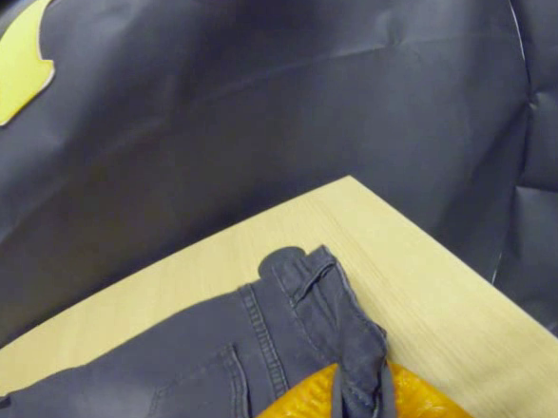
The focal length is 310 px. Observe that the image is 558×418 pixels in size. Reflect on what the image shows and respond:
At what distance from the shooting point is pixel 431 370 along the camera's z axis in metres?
0.13

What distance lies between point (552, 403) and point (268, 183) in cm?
43.1

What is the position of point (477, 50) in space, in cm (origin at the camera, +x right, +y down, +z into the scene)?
(29.2, -31.2, 35.7)

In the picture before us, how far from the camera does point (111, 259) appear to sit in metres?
0.44

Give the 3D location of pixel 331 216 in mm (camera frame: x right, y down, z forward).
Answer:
(61, 9, 352)

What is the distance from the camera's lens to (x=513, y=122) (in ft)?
1.33

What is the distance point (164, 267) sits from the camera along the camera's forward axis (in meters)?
0.40

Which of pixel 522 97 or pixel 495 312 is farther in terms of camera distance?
pixel 522 97

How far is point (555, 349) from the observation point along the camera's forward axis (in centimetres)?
9.8

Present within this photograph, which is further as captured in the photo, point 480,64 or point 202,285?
point 480,64

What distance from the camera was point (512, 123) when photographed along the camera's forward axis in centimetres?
40.6

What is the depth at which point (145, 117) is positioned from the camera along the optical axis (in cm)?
36.5

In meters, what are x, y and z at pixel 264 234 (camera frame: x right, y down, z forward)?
(-0.018, 0.034, 0.373)

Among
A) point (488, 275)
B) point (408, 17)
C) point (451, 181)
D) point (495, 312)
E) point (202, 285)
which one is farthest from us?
point (488, 275)

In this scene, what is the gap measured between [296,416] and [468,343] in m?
0.12

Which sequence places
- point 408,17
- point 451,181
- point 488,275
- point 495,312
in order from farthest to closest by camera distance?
point 488,275
point 451,181
point 408,17
point 495,312

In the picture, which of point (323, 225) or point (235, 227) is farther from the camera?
point (235, 227)

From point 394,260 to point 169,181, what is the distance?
1.062 feet

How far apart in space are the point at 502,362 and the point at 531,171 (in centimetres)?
55.0

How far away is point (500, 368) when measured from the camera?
10.9cm

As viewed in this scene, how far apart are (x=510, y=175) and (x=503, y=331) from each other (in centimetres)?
50.7

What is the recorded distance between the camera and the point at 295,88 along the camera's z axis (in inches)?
15.53

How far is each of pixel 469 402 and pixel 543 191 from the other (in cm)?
58.9
